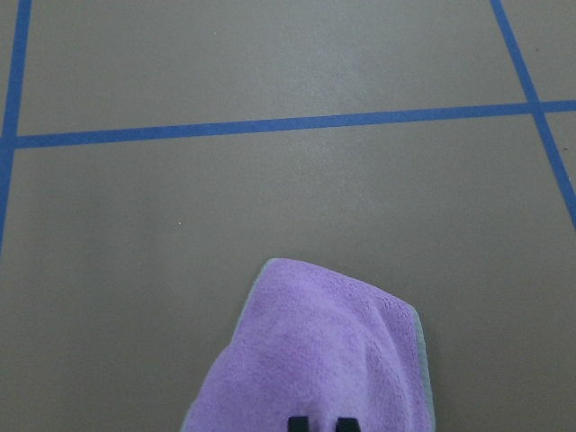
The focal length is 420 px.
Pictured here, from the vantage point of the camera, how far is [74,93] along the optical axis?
0.31 m

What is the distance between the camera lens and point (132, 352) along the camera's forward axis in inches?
9.72

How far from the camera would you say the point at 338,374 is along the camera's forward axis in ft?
0.66

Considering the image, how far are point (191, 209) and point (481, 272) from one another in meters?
0.20

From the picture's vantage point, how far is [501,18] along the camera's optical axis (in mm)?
358

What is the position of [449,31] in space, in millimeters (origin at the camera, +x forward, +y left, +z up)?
(349, -135, 154)

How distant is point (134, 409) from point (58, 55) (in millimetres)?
262

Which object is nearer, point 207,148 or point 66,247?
point 66,247

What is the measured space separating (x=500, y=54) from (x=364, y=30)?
0.378ft

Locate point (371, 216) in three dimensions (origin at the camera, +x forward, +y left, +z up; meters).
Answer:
(0.287, -0.057, -0.001)

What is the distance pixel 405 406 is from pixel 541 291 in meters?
0.13

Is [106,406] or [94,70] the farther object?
[94,70]

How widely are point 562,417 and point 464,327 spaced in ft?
0.24

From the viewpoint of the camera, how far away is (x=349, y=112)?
31.5 cm

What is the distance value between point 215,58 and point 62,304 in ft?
0.68

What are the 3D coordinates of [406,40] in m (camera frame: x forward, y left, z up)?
(0.343, -0.097, 0.143)

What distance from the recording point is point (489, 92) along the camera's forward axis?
329 millimetres

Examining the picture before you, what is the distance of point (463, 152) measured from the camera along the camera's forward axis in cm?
30.9

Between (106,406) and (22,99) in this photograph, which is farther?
(22,99)

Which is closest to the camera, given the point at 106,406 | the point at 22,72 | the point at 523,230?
the point at 106,406

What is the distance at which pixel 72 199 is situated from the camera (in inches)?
10.95

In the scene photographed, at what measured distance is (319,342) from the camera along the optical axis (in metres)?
0.21

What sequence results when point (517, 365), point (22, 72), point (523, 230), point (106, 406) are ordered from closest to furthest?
1. point (106, 406)
2. point (517, 365)
3. point (523, 230)
4. point (22, 72)
